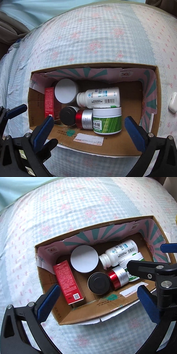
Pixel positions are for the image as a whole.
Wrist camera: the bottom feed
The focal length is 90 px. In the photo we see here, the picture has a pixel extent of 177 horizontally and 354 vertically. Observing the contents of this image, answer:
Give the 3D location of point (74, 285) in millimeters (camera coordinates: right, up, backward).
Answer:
(-34, -45, -209)

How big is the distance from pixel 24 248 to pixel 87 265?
250 mm

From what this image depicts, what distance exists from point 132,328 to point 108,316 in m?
0.158

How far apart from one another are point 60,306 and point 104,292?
105mm

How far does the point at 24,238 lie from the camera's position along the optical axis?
279mm

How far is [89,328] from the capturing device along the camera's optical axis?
22.5 cm

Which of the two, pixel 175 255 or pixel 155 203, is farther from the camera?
pixel 155 203

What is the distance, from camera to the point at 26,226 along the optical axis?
28.7 cm

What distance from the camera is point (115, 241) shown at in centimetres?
25.9

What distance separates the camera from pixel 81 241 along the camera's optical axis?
0.210 m

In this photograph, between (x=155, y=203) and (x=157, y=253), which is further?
(x=155, y=203)

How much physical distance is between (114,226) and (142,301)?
163 millimetres

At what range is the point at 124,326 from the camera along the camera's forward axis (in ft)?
0.722

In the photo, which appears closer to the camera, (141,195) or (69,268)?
(69,268)

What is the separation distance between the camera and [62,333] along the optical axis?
0.733 feet

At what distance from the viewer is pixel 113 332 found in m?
0.218

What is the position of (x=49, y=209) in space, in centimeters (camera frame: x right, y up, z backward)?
(-16.4, 21.9, -29.3)
